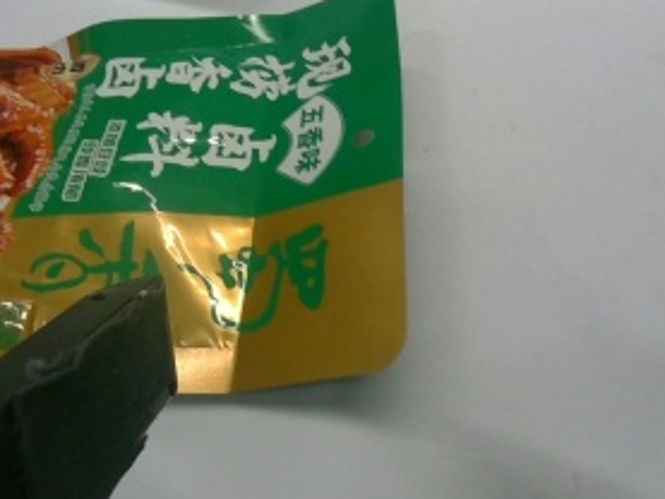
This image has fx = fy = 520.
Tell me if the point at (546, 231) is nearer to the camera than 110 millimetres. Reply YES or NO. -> NO
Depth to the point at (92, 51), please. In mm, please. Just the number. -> 230
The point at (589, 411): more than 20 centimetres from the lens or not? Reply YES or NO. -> NO
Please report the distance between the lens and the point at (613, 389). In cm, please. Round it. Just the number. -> 14
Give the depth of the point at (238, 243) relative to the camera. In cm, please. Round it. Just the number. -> 17
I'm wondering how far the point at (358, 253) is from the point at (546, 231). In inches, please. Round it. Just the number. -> 3
